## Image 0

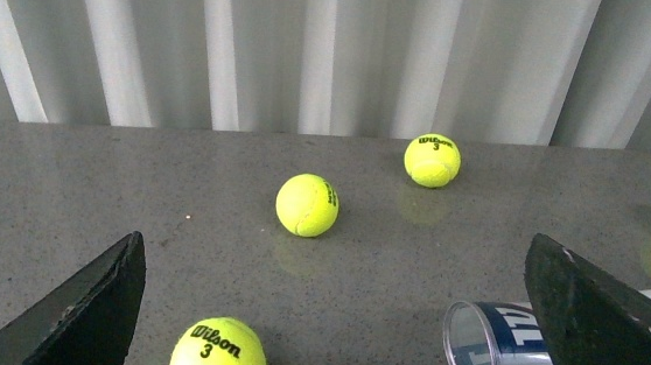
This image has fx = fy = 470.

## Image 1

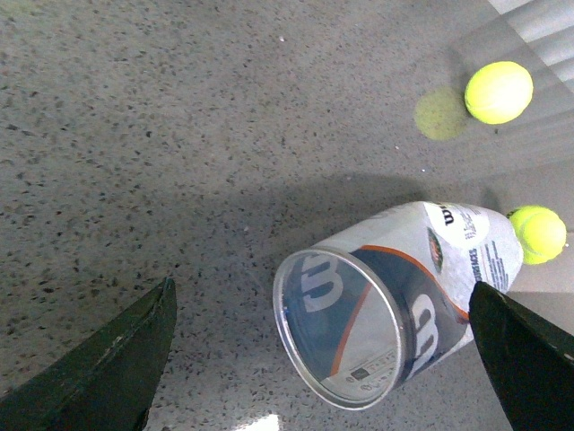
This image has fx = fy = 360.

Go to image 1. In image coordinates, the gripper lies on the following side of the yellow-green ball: left.
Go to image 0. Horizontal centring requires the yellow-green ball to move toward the right.
